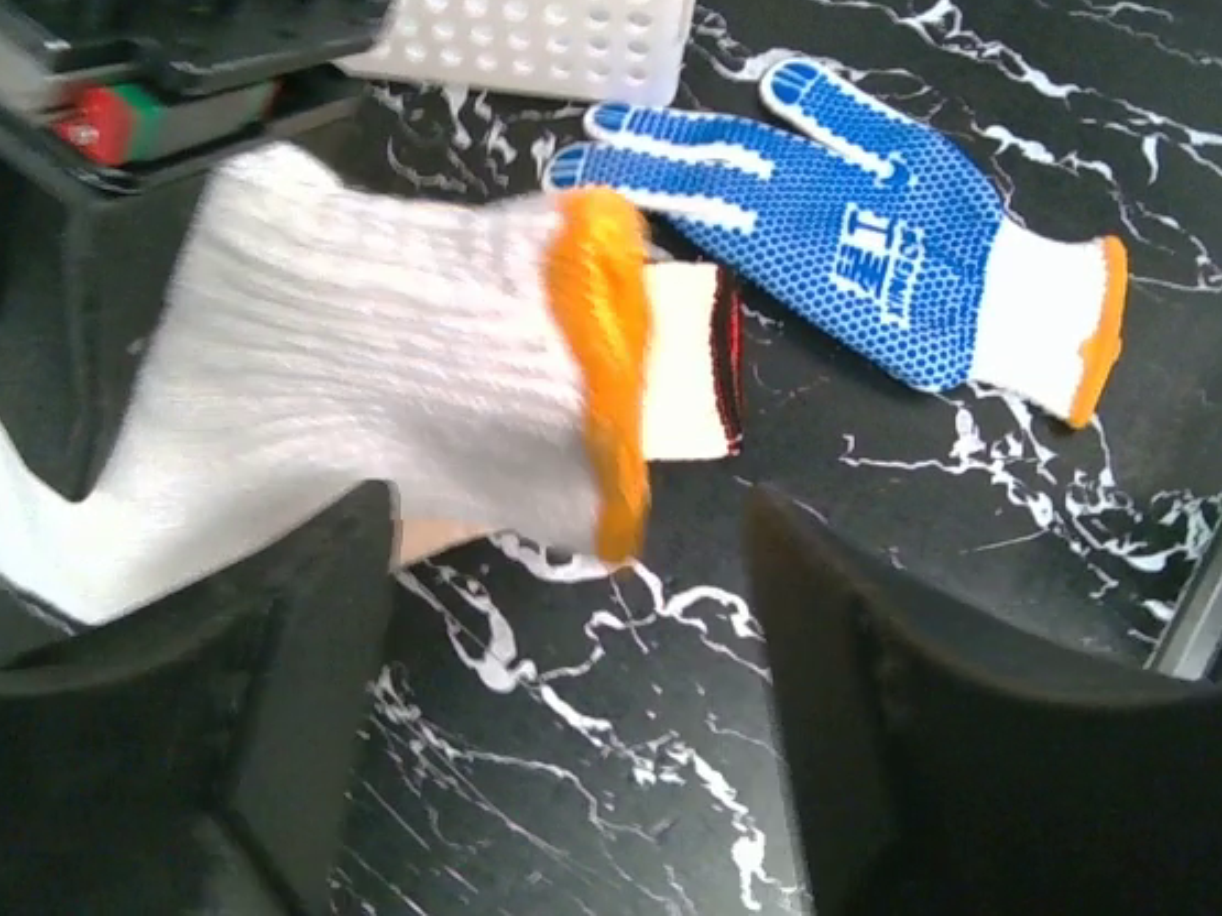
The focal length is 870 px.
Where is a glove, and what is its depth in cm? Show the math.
Position in the image: (866, 223)
Opposite edges: (653, 110), (1113, 361)
Size in pixels = √((1113 - 653)² + (361 - 110)²) = 524 px
Physical size ≈ 19.7 cm
Depth = focal length · physical size / size in pixels = 870 · 19.7 / 524 = 32.7 cm
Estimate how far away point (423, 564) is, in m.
0.305
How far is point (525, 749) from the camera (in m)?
0.285
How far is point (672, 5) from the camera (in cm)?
29.4
